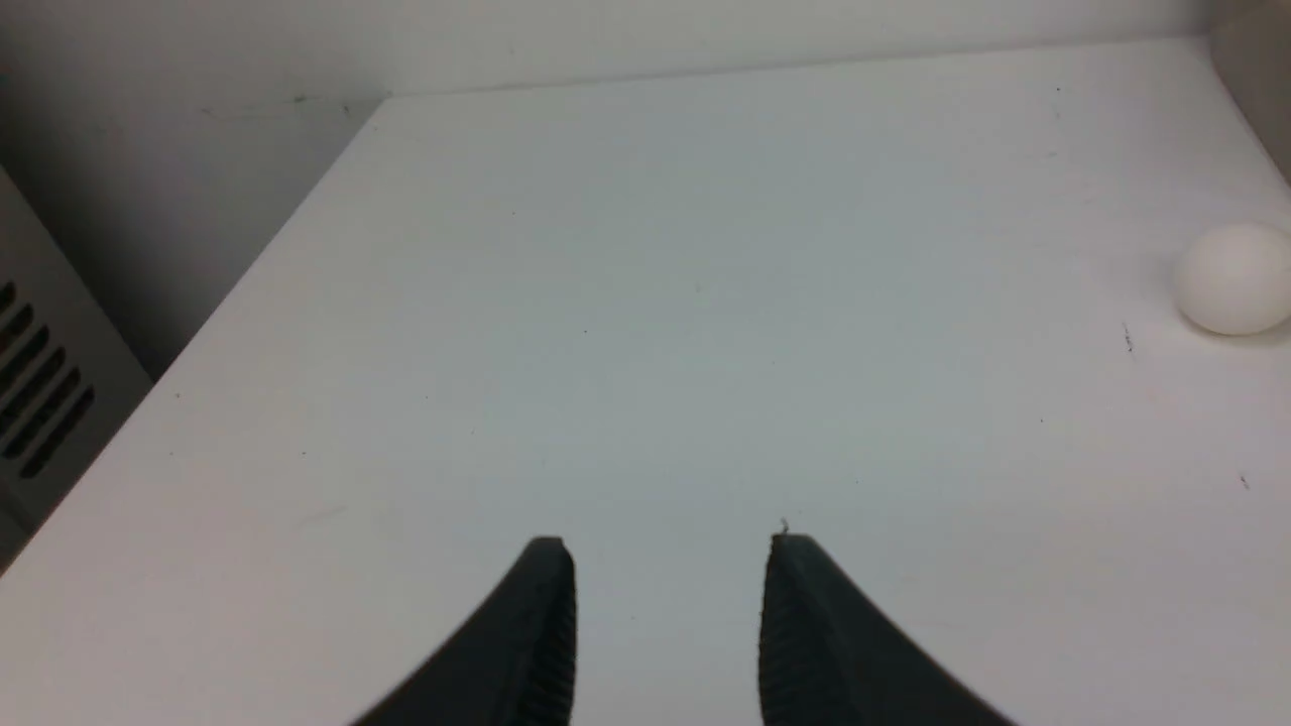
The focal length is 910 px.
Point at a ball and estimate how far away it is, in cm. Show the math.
Location: (1235, 277)
Opposite edges: (1231, 225), (1231, 336)
Size in pixels = 336 − 225 = 111 px
True size ≈ 3.8 cm
Distance = focal length × true size / size in pixels = 910 × 3.8 / 111 = 31.2 cm
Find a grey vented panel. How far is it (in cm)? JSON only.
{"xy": [40, 403], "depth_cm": 69.8}
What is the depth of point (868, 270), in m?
0.375
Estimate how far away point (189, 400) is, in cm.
38.8
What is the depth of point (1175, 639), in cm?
24.2
